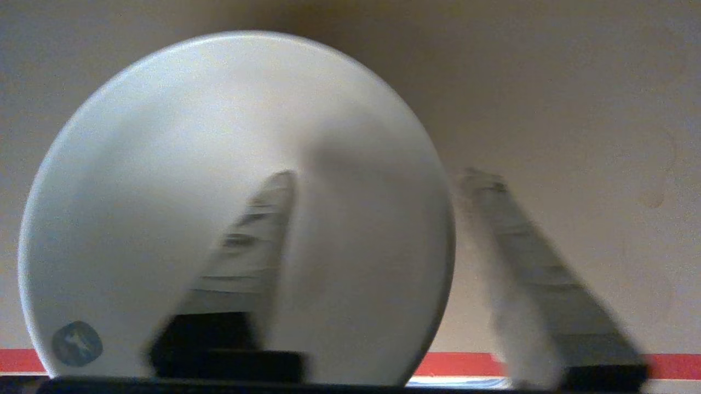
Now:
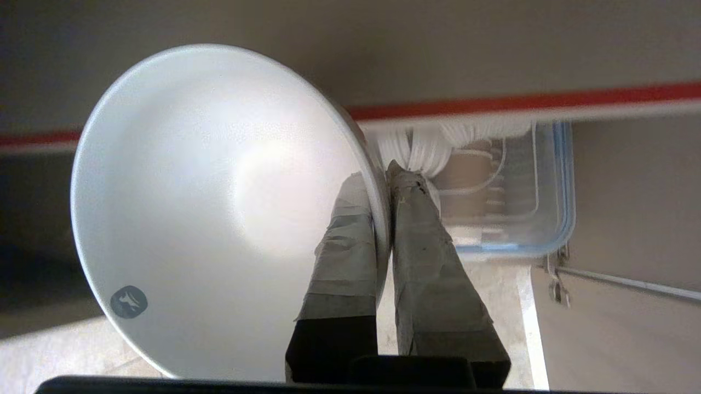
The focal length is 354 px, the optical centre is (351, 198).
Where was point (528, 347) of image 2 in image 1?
out of view
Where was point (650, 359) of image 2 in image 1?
out of view
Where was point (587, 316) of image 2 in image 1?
out of view
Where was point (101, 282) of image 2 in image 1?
moved
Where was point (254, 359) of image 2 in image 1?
out of view
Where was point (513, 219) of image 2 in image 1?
hidden
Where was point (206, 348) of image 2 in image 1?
out of view
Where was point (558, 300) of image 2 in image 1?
out of view
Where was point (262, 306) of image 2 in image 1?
out of view
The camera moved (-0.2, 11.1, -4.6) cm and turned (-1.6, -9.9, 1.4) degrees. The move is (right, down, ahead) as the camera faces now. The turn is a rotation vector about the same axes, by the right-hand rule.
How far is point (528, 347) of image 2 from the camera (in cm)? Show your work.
Same point in image 1: out of view, so can't triangulate
Depth ≈ 60.3 cm
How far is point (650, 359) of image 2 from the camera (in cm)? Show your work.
Same point in image 1: out of view, so can't triangulate
Depth ≈ 27.6 cm
